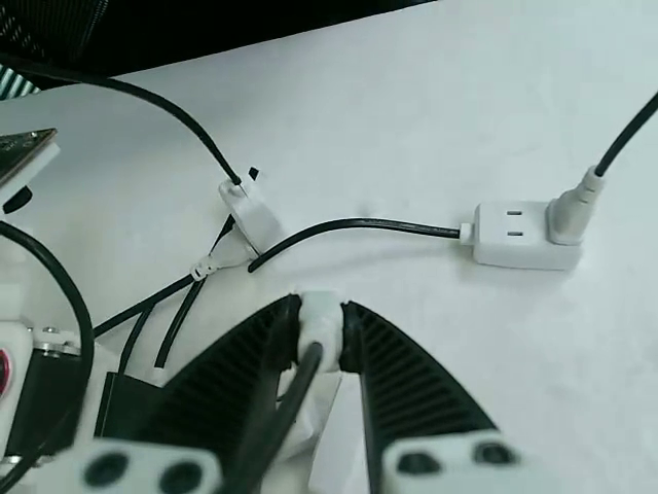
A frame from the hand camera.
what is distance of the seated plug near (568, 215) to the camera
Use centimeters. 21 centimeters
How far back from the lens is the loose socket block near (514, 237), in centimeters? 23 centimeters
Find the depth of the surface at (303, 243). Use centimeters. 27 centimeters
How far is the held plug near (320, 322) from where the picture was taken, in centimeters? 12 centimeters
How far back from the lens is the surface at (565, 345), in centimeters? 21 centimeters
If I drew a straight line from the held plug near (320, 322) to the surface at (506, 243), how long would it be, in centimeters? 14 centimeters
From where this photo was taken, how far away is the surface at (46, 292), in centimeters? 30 centimeters
